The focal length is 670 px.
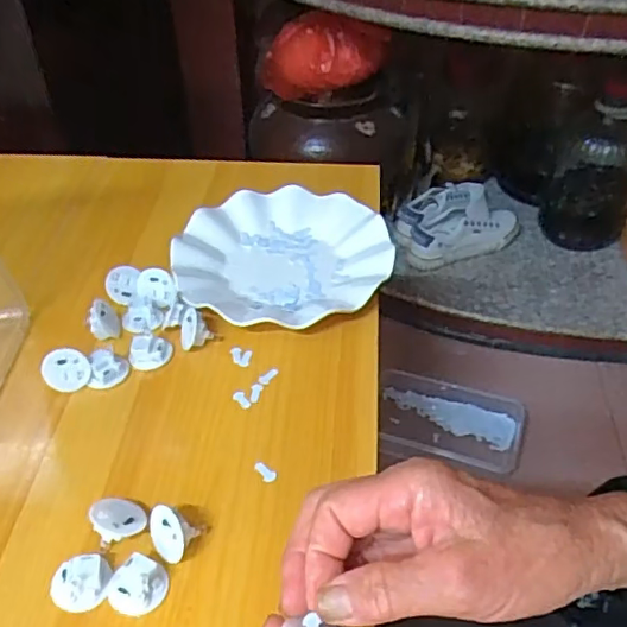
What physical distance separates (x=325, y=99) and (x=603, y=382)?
0.709 meters

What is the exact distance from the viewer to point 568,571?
0.262 meters

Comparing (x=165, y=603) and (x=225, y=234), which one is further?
(x=225, y=234)

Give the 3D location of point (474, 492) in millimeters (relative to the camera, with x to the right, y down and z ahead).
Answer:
(67, 74, 275)

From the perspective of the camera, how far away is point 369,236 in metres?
0.597

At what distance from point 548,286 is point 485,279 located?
11.7 cm

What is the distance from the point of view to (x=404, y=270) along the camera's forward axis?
128.9 cm

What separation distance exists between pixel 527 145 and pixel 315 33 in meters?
0.536

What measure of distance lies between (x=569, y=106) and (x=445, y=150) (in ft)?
0.860

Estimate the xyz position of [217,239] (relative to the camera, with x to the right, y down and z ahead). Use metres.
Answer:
(-0.087, -0.067, 0.607)

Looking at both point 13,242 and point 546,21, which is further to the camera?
point 546,21

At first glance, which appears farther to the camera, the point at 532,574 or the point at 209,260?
the point at 209,260

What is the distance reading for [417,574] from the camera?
0.263 m

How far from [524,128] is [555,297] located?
17.45 inches

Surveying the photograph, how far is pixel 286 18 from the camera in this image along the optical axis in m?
1.220

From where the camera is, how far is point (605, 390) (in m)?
1.169

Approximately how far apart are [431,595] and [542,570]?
45 millimetres

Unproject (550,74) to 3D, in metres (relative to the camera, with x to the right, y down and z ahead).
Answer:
(0.451, -0.456, 1.300)

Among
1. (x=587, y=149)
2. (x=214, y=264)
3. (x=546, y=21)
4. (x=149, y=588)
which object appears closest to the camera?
(x=149, y=588)

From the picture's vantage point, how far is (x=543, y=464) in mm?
1043

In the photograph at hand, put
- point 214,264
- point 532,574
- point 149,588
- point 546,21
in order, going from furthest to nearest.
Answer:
point 546,21, point 214,264, point 149,588, point 532,574

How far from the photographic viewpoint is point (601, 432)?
3.626ft

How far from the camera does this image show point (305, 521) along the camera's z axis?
30.8 cm
